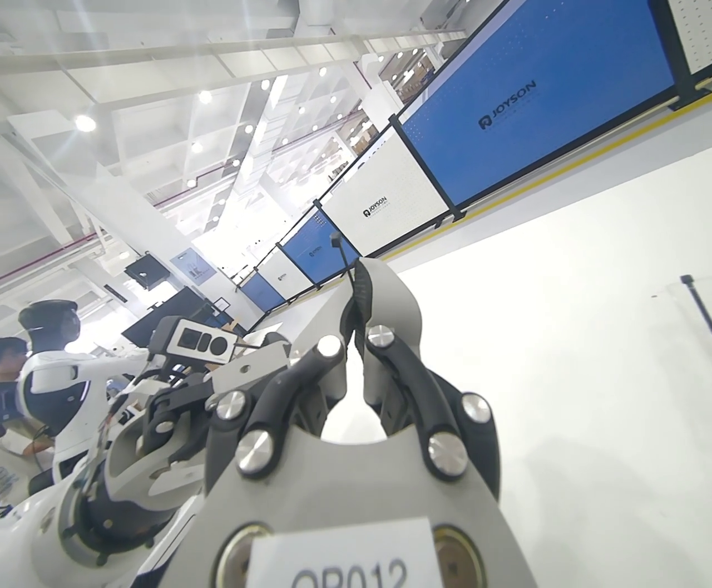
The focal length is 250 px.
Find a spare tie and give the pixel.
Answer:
[700, 302]

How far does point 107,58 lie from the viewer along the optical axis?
2.387 m

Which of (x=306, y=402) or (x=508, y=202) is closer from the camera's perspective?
(x=306, y=402)

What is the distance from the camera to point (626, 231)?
273 mm

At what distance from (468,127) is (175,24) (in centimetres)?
330.6

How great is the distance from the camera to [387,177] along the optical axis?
259.8 cm

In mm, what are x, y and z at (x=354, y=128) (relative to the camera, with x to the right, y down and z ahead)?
(-401, -3359, 5610)

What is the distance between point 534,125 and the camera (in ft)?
5.808

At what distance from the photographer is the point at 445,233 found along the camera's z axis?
2456 mm

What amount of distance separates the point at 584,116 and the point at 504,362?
86.39 inches

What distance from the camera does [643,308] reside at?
204 millimetres

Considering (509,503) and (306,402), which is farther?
(509,503)

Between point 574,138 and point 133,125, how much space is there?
15.246 ft

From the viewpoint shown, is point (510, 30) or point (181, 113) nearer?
point (510, 30)

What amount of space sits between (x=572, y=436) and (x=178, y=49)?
4370 millimetres

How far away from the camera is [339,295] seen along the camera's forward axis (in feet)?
0.384

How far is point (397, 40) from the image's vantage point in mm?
4939

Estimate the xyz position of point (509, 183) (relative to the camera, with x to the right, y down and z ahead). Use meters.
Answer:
(1.199, -0.812, 2.152)
